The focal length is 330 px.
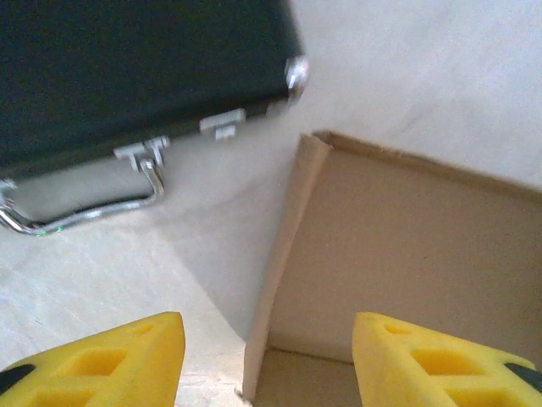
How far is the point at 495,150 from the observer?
25.1cm

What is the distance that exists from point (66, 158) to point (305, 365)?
20.7 cm

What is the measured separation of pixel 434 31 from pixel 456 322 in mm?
221

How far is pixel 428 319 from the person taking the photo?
255mm

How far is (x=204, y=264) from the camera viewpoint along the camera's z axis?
238 millimetres

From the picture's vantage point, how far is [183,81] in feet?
0.54

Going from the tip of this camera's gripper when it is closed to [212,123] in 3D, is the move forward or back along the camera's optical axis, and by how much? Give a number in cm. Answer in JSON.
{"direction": "forward", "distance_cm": 9.2}

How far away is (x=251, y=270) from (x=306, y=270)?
0.135ft

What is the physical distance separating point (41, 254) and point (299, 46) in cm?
21.6

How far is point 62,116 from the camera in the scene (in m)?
0.16

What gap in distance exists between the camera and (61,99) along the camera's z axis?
16.0 centimetres

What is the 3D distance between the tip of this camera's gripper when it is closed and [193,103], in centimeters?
12.0

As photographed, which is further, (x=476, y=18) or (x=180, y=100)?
(x=476, y=18)

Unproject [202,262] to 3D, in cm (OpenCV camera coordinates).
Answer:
(-4.5, 4.1, 23.8)

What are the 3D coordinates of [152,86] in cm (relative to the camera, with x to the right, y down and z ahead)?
(-5.7, -5.9, 16.4)

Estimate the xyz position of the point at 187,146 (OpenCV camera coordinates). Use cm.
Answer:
(-5.5, -4.1, 23.1)

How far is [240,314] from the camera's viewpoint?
0.796ft

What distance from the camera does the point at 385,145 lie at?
0.24 meters

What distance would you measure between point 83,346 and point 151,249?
169mm

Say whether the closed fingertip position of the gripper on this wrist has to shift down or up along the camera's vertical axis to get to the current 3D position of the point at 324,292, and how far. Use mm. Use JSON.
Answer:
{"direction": "down", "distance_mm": 30}

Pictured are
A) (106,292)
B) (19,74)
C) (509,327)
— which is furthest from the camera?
(509,327)

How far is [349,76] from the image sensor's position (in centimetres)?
23.8

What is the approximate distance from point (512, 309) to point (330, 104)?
21.6 cm

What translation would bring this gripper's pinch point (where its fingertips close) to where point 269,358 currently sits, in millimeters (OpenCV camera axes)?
(2, 76, 147)

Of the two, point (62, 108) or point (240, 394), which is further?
point (240, 394)

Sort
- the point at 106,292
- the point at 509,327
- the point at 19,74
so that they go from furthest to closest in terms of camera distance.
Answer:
the point at 509,327
the point at 106,292
the point at 19,74

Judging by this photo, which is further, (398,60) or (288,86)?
(398,60)
